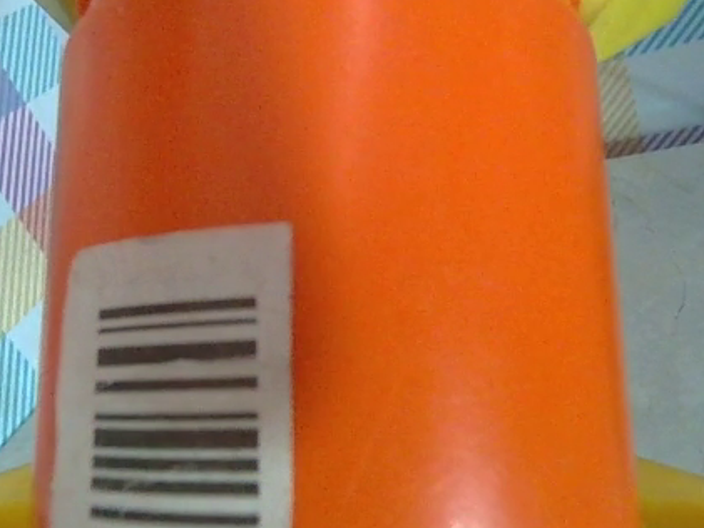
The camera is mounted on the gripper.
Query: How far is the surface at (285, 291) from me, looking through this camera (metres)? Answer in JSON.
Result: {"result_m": 0.050}
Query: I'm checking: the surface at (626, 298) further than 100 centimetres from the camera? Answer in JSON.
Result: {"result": false}
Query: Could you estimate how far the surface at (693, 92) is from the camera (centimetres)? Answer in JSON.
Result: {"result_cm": 64.1}
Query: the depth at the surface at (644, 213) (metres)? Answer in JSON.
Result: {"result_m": 0.552}
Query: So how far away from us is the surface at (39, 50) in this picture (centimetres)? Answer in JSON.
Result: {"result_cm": 71.8}
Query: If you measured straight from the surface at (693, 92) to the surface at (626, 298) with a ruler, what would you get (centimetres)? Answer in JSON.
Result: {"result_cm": 28.8}
